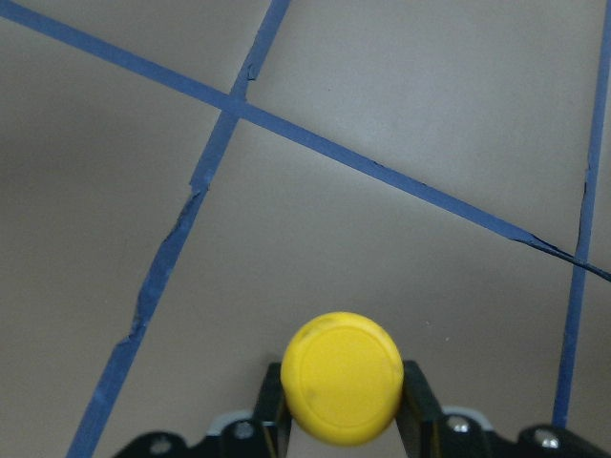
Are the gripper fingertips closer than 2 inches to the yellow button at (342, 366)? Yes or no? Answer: Yes.
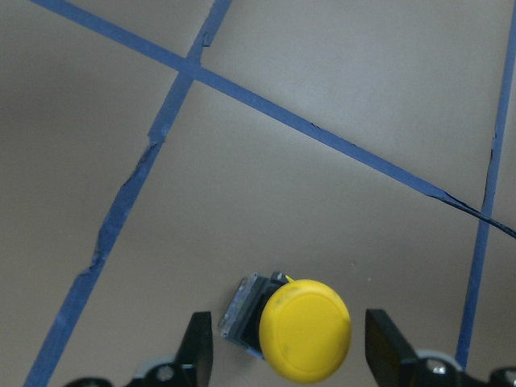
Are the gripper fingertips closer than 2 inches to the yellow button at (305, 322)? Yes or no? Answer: Yes.
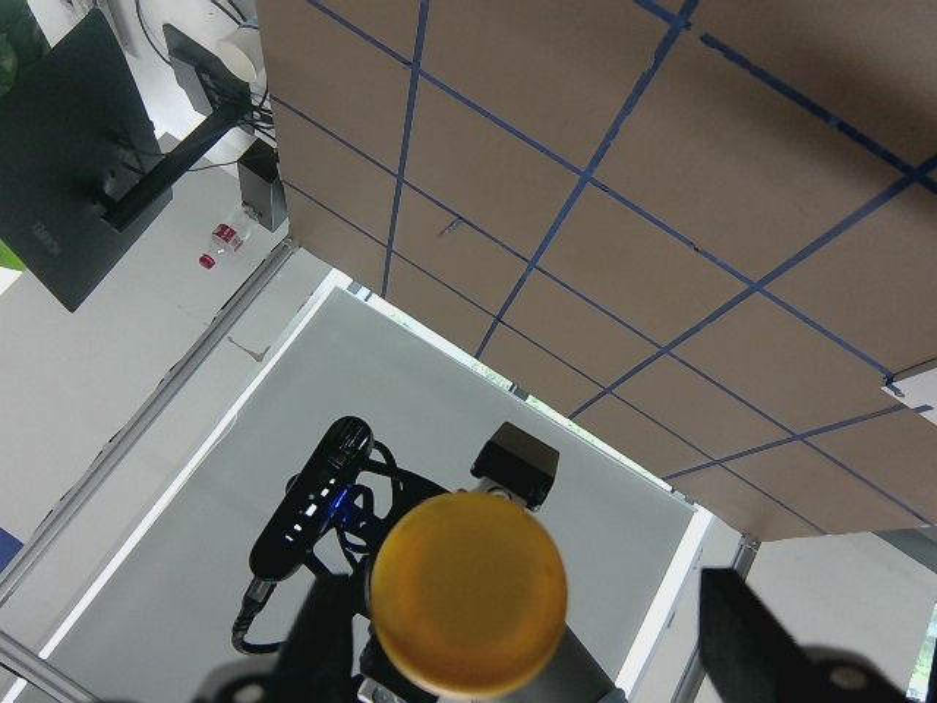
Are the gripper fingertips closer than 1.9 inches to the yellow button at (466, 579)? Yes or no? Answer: Yes.
